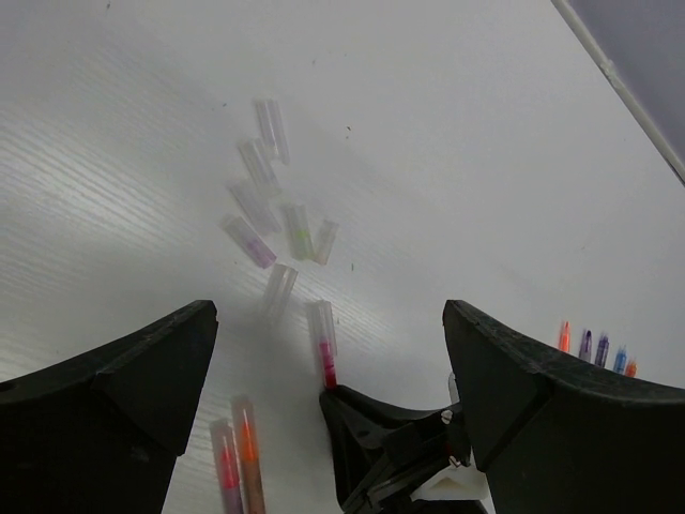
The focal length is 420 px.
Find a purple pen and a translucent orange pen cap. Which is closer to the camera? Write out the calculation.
Purple pen: pixel (603, 347), depth ~ 49.6 cm
Translucent orange pen cap: pixel (243, 412), depth ~ 28.9 cm
Depths: 28.9 < 49.6
Closer: translucent orange pen cap
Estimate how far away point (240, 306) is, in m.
0.286
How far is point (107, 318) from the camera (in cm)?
24.7
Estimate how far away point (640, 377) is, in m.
0.541
